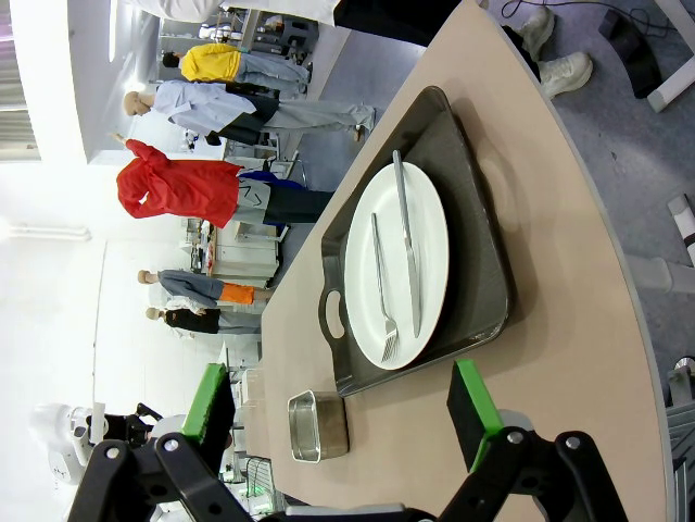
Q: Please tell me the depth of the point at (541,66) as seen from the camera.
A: Around 1.147 metres.
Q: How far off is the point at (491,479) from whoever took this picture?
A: Around 0.077 metres.
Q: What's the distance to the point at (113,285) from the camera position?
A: Around 5.003 metres.
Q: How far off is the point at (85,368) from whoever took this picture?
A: Around 4.374 metres.
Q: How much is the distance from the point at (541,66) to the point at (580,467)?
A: Around 1.456 metres.
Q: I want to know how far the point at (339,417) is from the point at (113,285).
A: Around 5.530 metres.
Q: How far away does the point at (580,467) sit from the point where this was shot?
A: Around 0.075 metres.
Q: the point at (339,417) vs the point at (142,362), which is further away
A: The point at (142,362).
